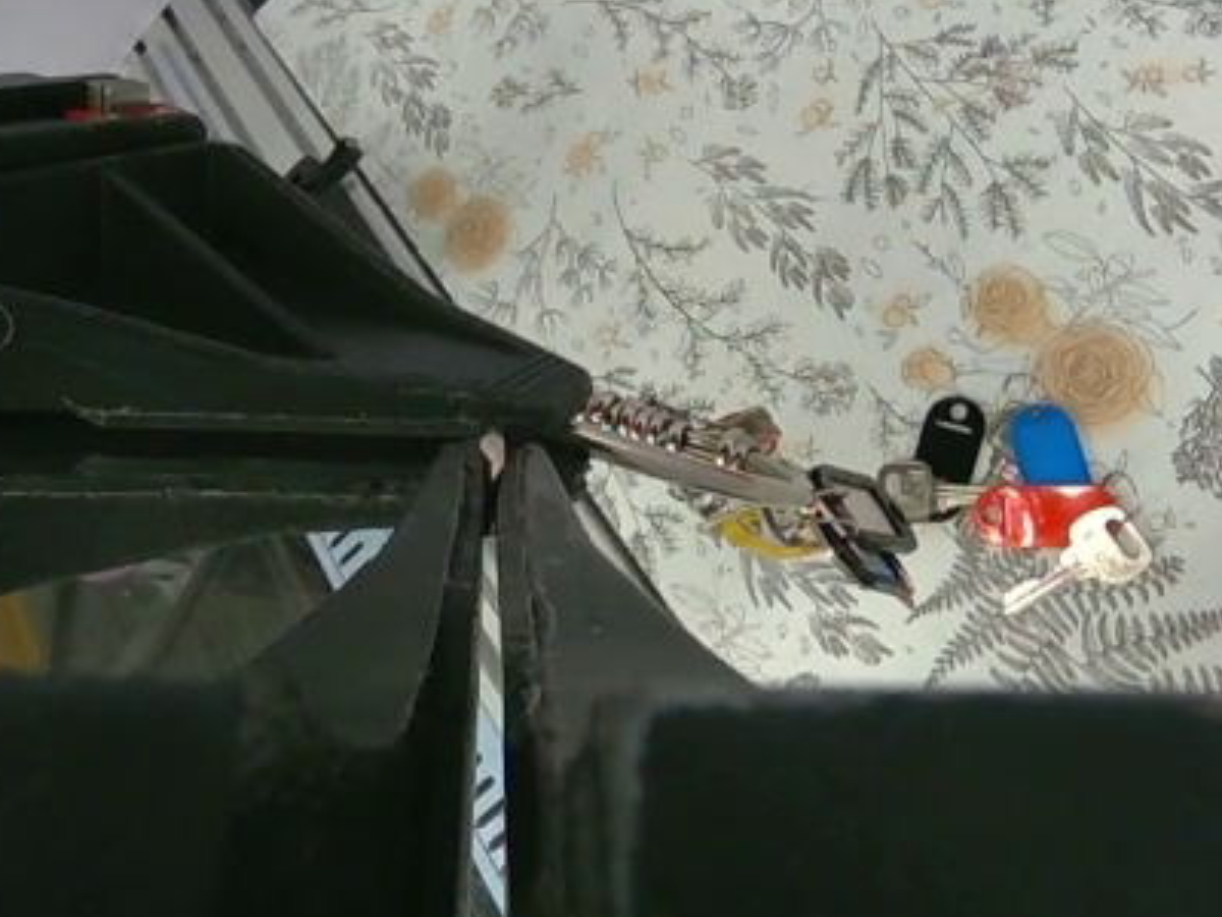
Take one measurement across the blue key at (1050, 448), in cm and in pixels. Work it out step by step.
True size ≈ 2.9 cm
Opposite edges: (1050, 405), (1050, 484)
Size in pixels = 484 - 405 = 79 px
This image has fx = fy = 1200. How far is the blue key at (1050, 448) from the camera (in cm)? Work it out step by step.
Depth = focal length · true size / size in pixels = 1200 · 2.9 / 79 = 44.1 cm
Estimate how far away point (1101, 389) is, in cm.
42.9
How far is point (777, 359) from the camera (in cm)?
49.9
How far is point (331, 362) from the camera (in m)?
0.161
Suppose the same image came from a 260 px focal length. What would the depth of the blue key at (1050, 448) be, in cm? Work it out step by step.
Depth = focal length · true size / size in pixels = 260 · 2.9 / 79 = 9.5 cm
